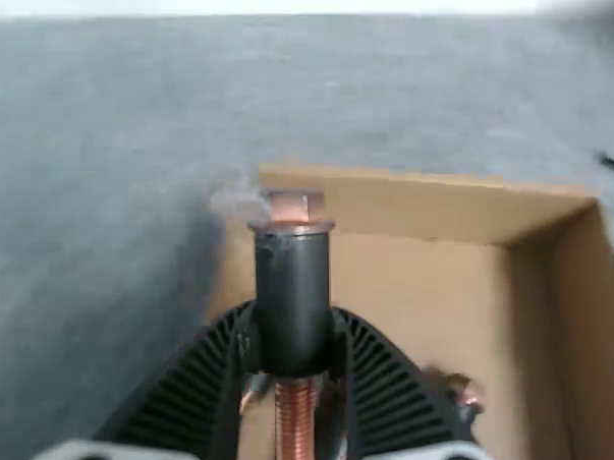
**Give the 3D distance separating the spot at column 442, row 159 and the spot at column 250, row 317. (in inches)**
approximately 7.6 inches

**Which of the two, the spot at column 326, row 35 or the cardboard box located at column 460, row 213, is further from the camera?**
the spot at column 326, row 35

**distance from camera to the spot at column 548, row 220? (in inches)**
approximately 8.5 inches

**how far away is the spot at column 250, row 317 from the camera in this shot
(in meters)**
approximately 0.120 meters

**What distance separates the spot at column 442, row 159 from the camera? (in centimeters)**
approximately 27.3 centimeters

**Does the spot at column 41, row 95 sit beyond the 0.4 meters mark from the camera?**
no

